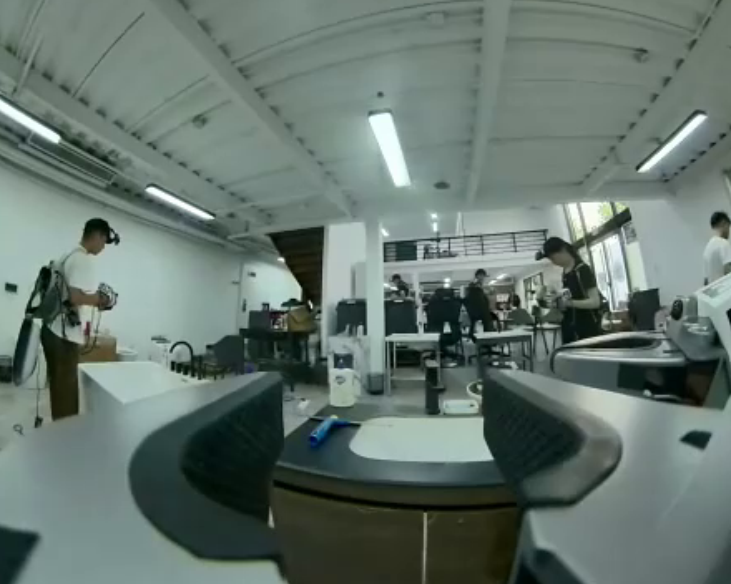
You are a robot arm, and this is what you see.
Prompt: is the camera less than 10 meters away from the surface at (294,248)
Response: yes

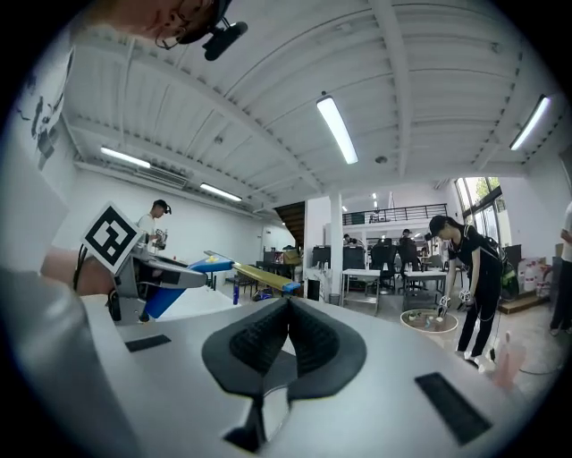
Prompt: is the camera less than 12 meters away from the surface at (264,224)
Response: yes

